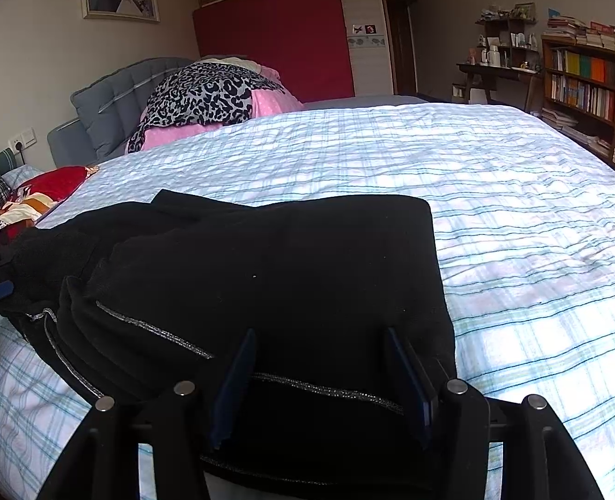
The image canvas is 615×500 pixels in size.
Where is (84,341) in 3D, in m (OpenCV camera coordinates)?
(-0.138, 0.054, 0.128)

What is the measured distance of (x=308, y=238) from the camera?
17.4 cm

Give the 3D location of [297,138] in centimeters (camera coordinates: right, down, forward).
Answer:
(-2.2, -22.5, 54.3)

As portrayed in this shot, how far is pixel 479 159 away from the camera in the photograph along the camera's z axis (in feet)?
1.11

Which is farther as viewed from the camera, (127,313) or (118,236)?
(118,236)

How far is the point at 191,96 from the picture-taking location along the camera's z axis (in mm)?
963

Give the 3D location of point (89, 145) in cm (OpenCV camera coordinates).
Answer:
(-117.4, -57.2, 112.0)

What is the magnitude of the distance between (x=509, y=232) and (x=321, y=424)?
21.2 centimetres

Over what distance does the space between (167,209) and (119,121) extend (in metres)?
1.52

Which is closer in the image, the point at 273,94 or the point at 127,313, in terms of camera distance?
the point at 127,313

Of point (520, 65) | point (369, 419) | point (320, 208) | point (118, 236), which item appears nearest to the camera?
point (369, 419)

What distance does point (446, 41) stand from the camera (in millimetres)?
2937

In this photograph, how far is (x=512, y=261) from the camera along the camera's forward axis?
0.549 feet

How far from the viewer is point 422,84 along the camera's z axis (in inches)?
168.72

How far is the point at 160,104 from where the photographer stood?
1.02m

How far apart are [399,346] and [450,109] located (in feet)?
2.17

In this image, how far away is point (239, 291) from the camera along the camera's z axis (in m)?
0.15

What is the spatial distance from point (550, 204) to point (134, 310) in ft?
1.25

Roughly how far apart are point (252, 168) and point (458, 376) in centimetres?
42.7

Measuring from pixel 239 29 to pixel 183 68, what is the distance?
7.303 feet

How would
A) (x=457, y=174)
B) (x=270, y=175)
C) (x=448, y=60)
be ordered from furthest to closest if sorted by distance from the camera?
(x=448, y=60) → (x=270, y=175) → (x=457, y=174)

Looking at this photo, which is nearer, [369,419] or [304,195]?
[369,419]

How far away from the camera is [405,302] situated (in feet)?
0.43
